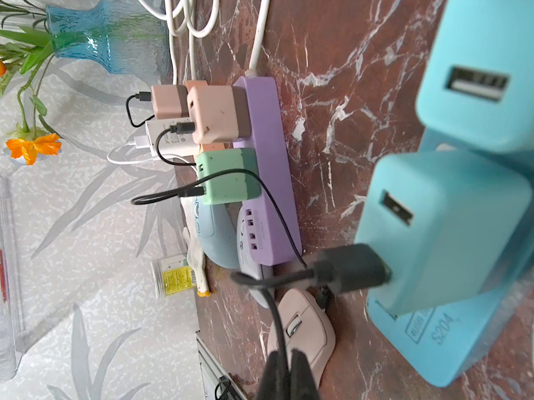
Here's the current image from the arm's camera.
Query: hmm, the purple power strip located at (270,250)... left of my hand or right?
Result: Easy: left.
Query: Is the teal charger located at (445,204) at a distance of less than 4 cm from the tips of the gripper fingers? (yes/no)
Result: no
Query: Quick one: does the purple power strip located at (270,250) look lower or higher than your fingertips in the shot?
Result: In the shot, the purple power strip located at (270,250) appears higher than the fingertips.
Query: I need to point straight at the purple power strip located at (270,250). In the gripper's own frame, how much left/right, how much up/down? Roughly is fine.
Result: It's 1 cm left and 6 cm down.
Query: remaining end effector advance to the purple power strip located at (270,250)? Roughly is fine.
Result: 14 cm forward.
